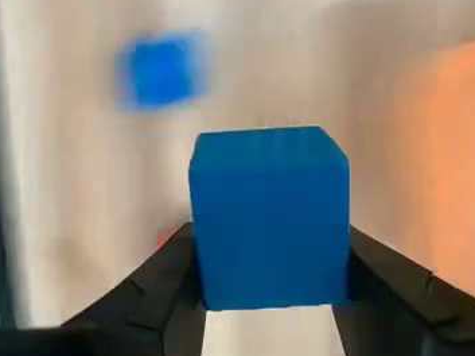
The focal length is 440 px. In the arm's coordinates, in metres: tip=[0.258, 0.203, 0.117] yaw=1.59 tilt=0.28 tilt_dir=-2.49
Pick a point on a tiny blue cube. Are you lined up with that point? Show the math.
Tiny blue cube: pixel (269, 215)
Spot straight below the gripper: (272, 240)
Gap right in the image ≈ 0.001 m
Gap up in the image ≈ 0.013 m
Image right, in the arm's axes = (cos(yaw), sin(yaw)) = (cos(1.59), sin(1.59)) = (-0.019, 1.000)
Image up, in the arm's axes = (-sin(yaw), cos(yaw)) = (-1.000, -0.019)
Move = gap right × image right + gap up × image up = 0.001 × (-0.019, 1.000) + 0.013 × (-1.000, -0.019) = (-0.013, 0.001) m
Goal = tip + move = (0.258, 0.203) + (-0.013, 0.001) = (0.245, 0.204) m
Distance to move = √((-0.013)² + 0.001²) = 0.013 m
Lined up (within 0.02 m)? 0.013 < 0.02, so yes
